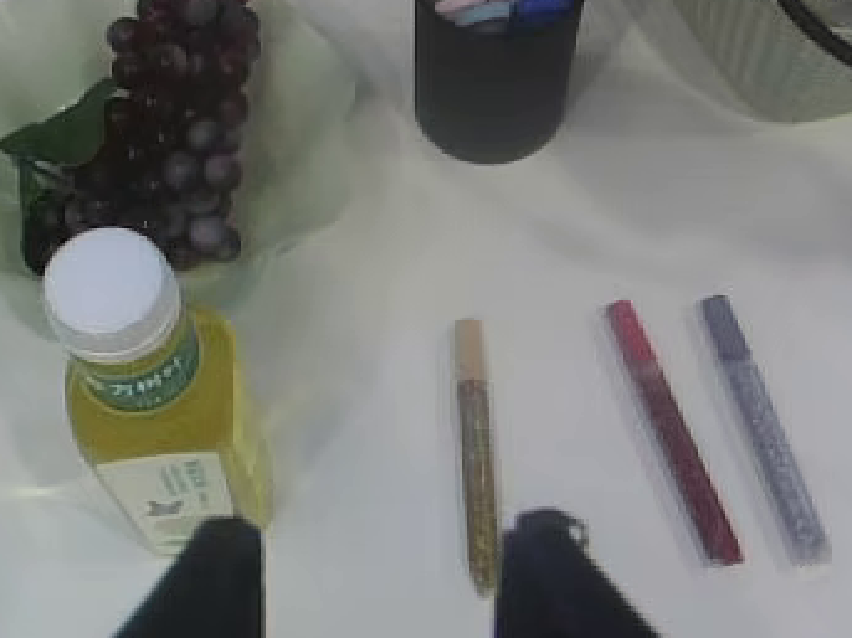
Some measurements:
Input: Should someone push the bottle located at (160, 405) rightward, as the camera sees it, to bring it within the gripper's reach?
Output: Yes.
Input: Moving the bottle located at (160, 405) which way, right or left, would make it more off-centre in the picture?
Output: Left.
